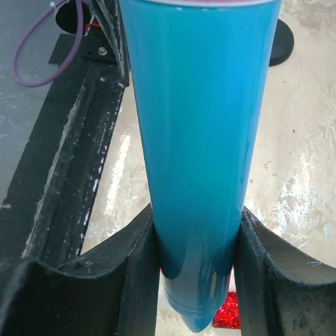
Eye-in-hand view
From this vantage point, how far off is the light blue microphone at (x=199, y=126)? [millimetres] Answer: 71 mm.
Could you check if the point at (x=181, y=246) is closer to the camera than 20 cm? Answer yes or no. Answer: Yes
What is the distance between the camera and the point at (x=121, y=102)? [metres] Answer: It's 0.475 m away.
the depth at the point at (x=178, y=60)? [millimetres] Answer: Close to 62 mm.
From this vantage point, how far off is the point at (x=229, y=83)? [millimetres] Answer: About 65 mm from the camera.
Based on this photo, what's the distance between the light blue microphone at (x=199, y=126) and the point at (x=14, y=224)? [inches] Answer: About 15.3 in.
